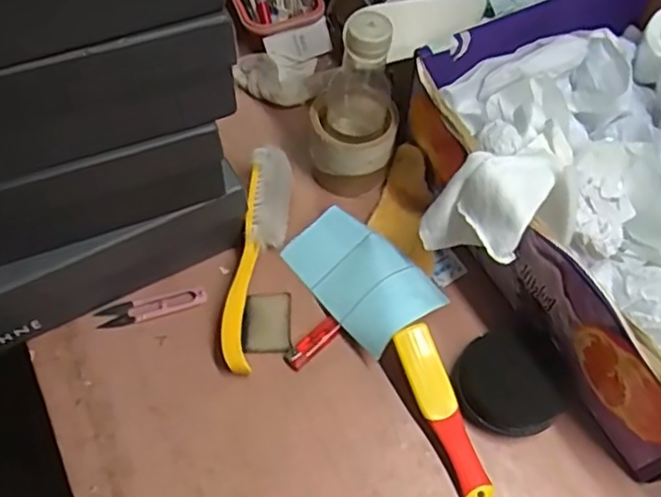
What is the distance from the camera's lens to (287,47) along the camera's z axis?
0.789 meters

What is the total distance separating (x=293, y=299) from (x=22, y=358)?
3.052ft

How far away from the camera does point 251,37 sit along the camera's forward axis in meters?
0.775

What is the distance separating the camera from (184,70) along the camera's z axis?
44.4 centimetres

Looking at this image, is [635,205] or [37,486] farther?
[37,486]

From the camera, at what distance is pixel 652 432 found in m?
0.497

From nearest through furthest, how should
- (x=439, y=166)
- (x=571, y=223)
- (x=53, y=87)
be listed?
(x=53, y=87) → (x=571, y=223) → (x=439, y=166)

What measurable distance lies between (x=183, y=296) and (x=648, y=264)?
1.391 feet

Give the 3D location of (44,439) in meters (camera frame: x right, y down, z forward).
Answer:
(-0.600, 0.400, 1.363)

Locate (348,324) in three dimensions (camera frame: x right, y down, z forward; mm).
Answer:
(17, 70, 602)

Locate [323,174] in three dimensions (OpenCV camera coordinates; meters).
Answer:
(-0.007, -0.079, 0.699)

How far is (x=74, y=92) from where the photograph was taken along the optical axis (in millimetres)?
425

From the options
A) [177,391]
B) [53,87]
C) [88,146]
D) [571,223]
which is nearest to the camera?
[53,87]

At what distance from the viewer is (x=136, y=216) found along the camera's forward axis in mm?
562

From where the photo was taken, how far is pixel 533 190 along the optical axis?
1.709 ft

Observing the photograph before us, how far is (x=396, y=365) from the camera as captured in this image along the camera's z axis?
56.8cm

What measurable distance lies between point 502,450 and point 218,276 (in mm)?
312

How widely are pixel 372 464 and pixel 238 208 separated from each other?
0.261 m

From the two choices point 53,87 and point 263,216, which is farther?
point 263,216

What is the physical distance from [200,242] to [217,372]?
0.399 ft

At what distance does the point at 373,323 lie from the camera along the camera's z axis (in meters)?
0.585

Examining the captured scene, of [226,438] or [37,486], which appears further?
[37,486]

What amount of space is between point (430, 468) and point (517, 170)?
10.25 inches
